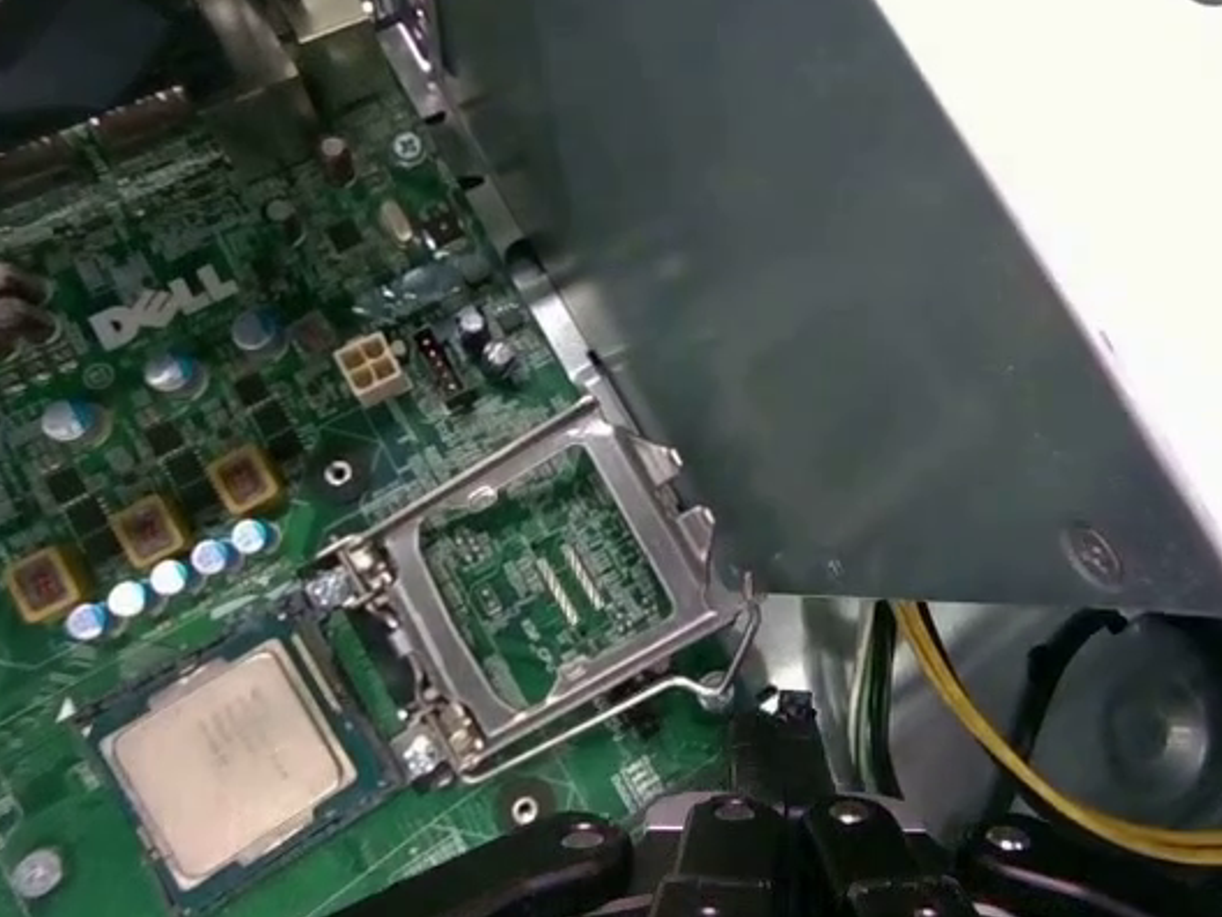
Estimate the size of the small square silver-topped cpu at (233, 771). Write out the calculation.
Real size ≈ 3.4 cm
Opposite edges: (182, 681), (276, 846)
Apparent size = sqrt((276 - 182)^2 + (846 - 681)^2) = 190 px
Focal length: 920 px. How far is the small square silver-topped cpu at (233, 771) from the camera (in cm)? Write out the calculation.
Depth = focal length * real size / apparent size = 920 * 3.4 / 190 = 16.5 cm
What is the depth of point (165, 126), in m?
0.187
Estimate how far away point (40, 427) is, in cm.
17.2
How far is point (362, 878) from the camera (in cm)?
16.8
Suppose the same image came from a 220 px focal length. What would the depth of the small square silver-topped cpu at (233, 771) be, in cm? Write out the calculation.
Depth = focal length * real size / apparent size = 220 * 3.4 / 190 = 3.9 cm
